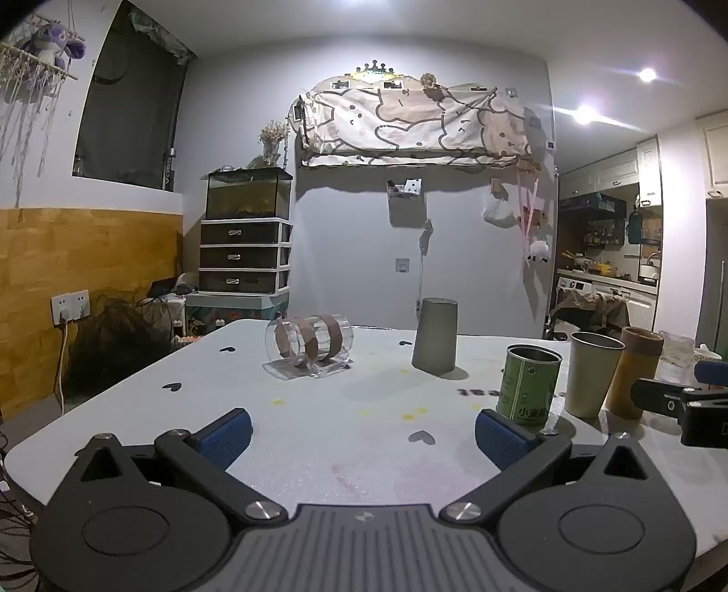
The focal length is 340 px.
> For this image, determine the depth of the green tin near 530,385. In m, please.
0.37 m
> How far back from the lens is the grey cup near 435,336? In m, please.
0.56 m
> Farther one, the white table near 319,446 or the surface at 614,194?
the surface at 614,194
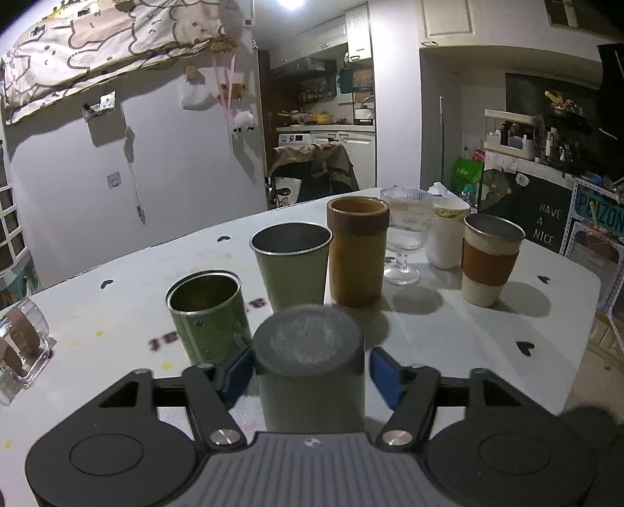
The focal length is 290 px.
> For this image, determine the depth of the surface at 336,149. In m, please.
1.39 m
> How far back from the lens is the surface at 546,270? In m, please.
0.41 m
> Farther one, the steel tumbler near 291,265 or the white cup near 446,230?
the white cup
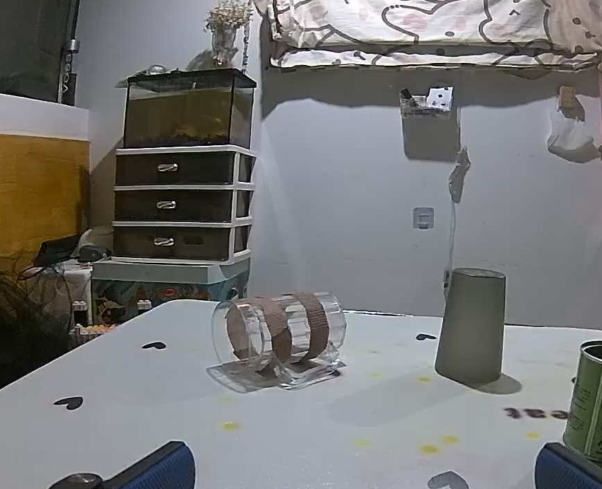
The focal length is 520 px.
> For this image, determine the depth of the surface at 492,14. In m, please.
1.27 m
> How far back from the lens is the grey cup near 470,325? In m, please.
0.53 m
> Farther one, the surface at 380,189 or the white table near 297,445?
the surface at 380,189
